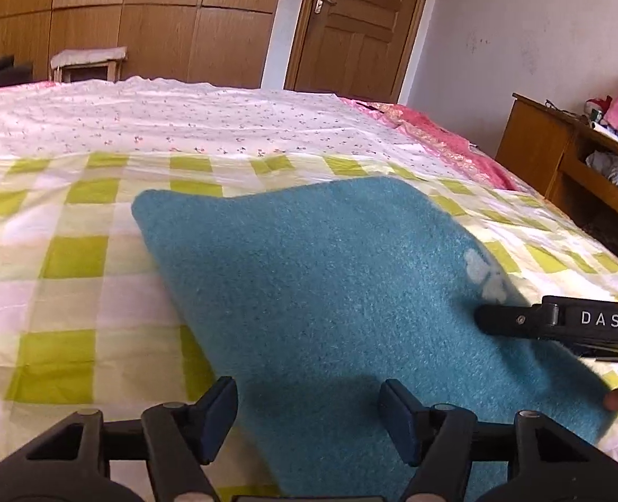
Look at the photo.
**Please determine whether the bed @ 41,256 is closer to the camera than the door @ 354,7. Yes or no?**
Yes.

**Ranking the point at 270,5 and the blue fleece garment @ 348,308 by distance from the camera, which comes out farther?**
The point at 270,5.

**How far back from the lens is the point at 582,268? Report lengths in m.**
0.51 meters.

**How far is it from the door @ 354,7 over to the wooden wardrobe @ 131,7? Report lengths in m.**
1.56 meters.

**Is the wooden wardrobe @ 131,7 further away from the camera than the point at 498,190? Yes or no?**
Yes.

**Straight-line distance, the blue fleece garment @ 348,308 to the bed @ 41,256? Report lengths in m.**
0.25 meters.

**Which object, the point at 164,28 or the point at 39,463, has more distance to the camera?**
The point at 164,28.

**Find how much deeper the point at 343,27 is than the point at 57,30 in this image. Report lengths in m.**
0.96 meters.

